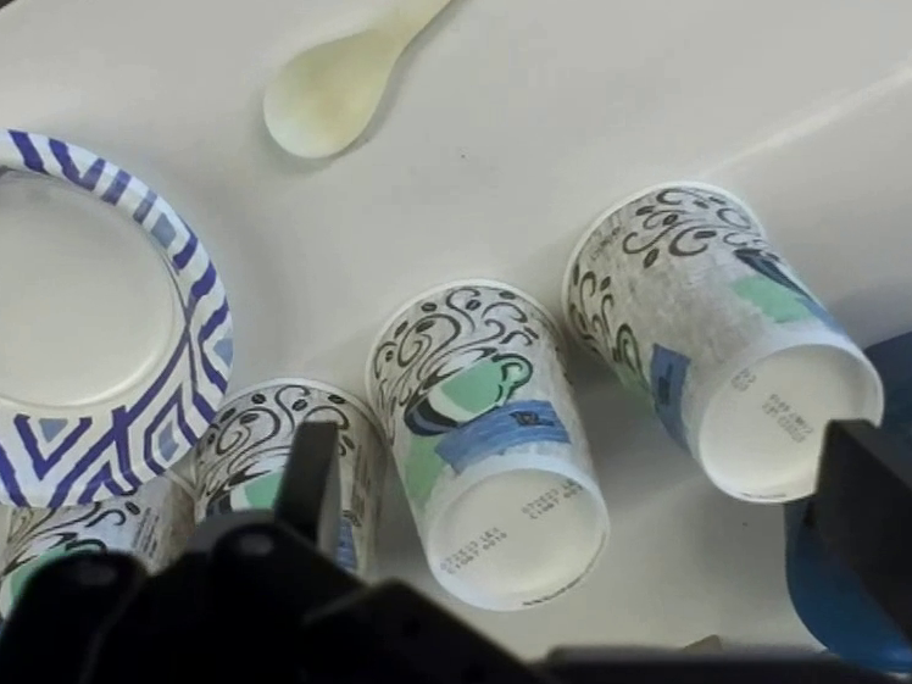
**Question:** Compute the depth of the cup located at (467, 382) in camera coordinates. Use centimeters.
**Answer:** 31.5 centimeters.

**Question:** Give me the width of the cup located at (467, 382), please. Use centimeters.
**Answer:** About 6.5 centimeters.

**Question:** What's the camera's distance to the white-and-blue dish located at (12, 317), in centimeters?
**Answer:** It's 35.6 centimeters away.

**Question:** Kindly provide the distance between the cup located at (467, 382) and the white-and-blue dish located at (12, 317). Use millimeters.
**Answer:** Estimated: 185 millimeters.

